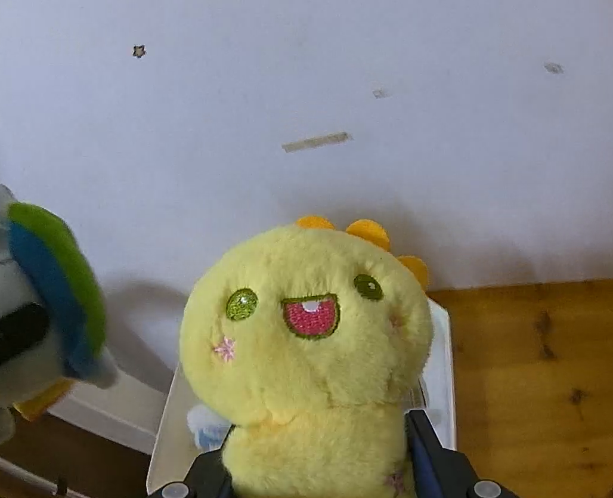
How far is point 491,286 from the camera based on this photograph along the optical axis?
0.431 m

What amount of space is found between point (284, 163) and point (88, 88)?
23.6 centimetres

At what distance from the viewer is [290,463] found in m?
0.076

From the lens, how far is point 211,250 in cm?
47.8

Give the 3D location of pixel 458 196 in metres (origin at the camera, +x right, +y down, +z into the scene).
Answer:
(0.159, -0.060, 0.365)

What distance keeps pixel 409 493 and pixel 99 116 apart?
1.398 ft

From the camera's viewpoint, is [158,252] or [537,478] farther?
[158,252]

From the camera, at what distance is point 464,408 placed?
0.335 metres

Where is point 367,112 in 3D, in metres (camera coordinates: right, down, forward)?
(0.055, -0.130, 0.327)

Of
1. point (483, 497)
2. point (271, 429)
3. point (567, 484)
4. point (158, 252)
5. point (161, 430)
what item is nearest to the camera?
point (483, 497)

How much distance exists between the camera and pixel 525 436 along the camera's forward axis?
0.287m

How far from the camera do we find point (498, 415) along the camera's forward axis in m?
0.315

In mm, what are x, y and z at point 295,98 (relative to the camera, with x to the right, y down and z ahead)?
(-12, -146, 335)

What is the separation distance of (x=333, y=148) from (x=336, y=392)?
0.310 metres

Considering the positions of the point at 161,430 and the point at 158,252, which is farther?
the point at 158,252

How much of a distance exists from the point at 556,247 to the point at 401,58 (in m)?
0.284

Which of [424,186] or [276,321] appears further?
[424,186]

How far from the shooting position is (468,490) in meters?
0.064

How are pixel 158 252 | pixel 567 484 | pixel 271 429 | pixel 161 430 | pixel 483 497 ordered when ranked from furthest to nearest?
pixel 158 252, pixel 161 430, pixel 567 484, pixel 271 429, pixel 483 497

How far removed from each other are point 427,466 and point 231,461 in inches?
1.98

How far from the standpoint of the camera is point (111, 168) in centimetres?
39.3

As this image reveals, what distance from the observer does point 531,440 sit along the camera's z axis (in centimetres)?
28.2

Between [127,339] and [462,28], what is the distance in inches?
30.80
